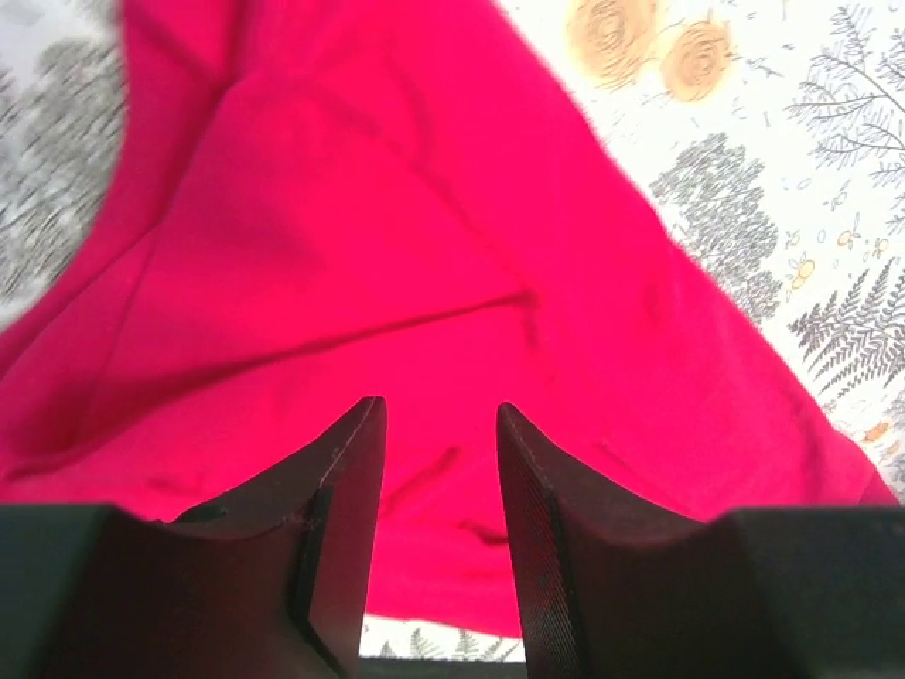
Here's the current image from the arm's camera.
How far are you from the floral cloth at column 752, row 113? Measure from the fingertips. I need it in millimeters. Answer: 186 mm.
